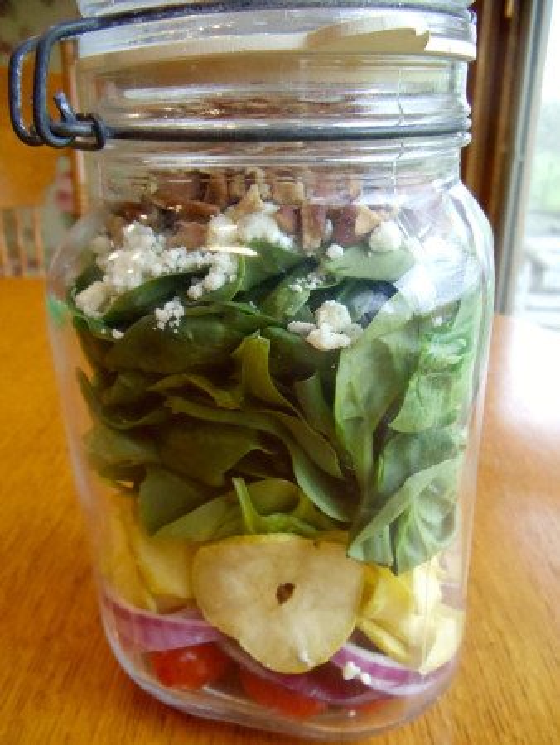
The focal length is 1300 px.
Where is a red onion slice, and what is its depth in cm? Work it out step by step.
Location: (308, 681)
Endpoints: (221, 646), (385, 697)
Size in the image = √((385 − 221)² + (697 − 646)²) = 172 px
Actual size ≈ 4.1 cm
Depth = focal length × actual size / size in the image = 1300 × 4.1 / 172 = 31.0 cm
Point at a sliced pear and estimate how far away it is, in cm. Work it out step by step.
Location: (280, 596)
Endpoints: (193, 571), (355, 618)
Size in the image = √((355 − 193)² + (618 − 571)²) = 169 px
Actual size ≈ 3.9 cm
Depth = focal length × actual size / size in the image = 1300 × 3.9 / 169 = 30.0 cm
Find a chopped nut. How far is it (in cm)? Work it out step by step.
Location: (178, 192)
Endpoints: (153, 202), (199, 184)
Size in the image = √((199 − 153)² + (202 − 184)²) = 49 px
Actual size ≈ 1.2 cm
Depth = focal length × actual size / size in the image = 1300 × 1.2 / 49 = 31.8 cm
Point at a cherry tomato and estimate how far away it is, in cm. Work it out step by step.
Location: (279, 697)
Endpoints: (241, 681), (320, 712)
Size in the image = √((320 − 241)² + (712 − 681)²) = 85 px
Actual size ≈ 2.1 cm
Depth = focal length × actual size / size in the image = 1300 × 2.1 / 85 = 32.1 cm
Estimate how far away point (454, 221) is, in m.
0.325
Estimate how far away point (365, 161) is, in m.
0.303
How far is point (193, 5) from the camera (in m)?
0.282
